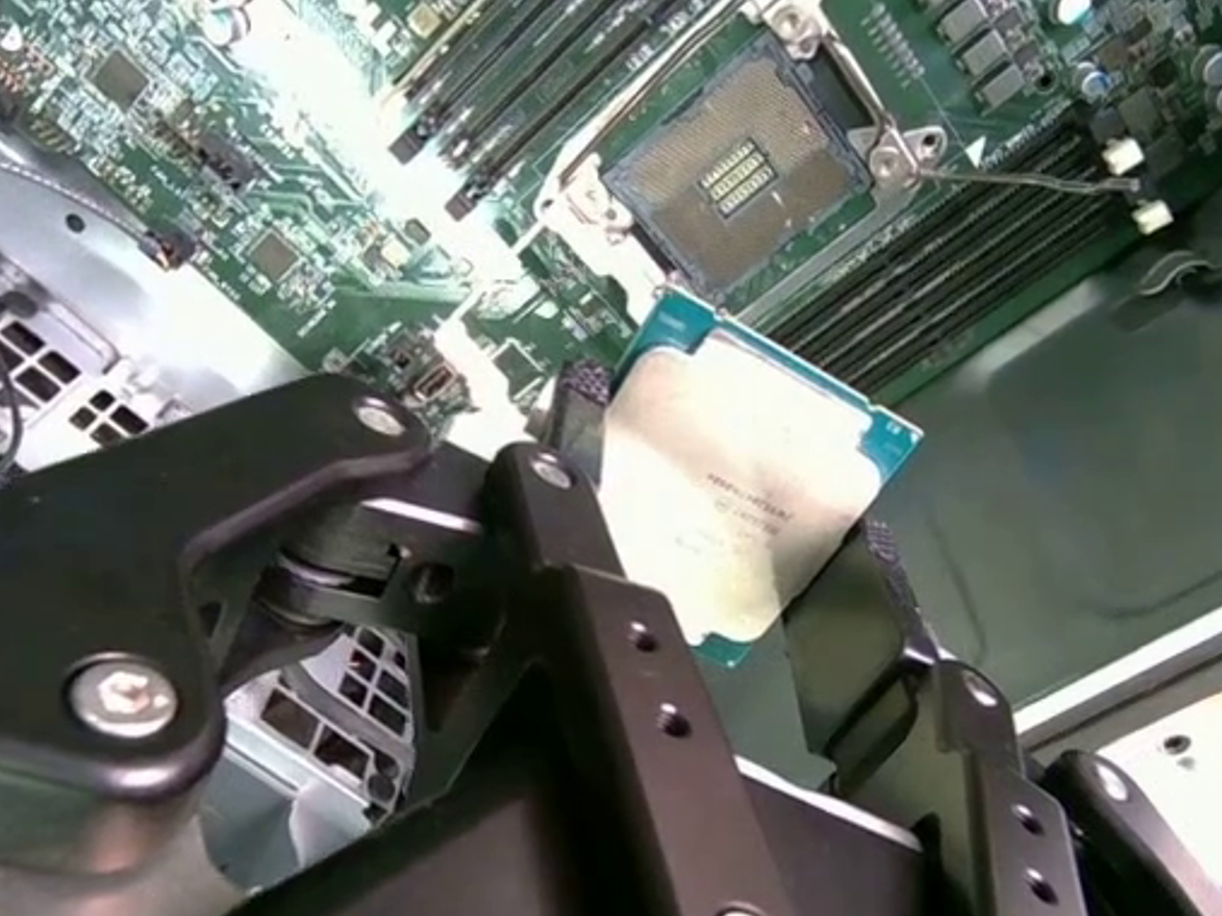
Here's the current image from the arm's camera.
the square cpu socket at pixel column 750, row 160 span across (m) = 0.06
